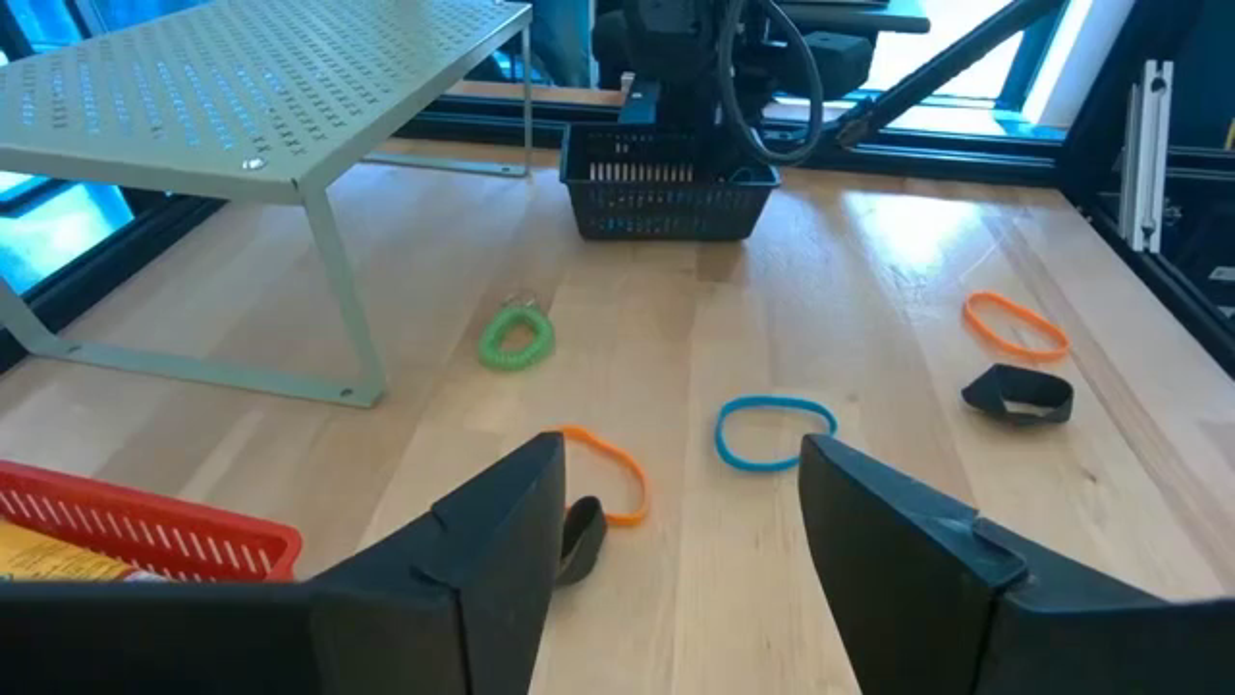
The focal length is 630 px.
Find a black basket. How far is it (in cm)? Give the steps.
Position in the image: (641, 195)
Edges: (562, 180), (778, 184)
Apparent span = sqrt((778 - 562)^2 + (184 - 180)^2) = 216 px
Real span ≈ 14.9 cm
Distance = focal length * real span / apparent span = 630 * 14.9 / 216 = 43.5 cm
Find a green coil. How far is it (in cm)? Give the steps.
Position in the image: (508, 360)
Edges: (481, 337), (554, 337)
Apparent span = 554 - 481 = 73 px
Real span ≈ 4.4 cm
Distance = focal length * real span / apparent span = 630 * 4.4 / 73 = 38.0 cm
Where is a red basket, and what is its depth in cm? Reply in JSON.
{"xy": [190, 541], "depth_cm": 22.2}
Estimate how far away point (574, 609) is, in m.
0.253
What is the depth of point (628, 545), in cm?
27.6
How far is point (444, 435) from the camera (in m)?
0.321
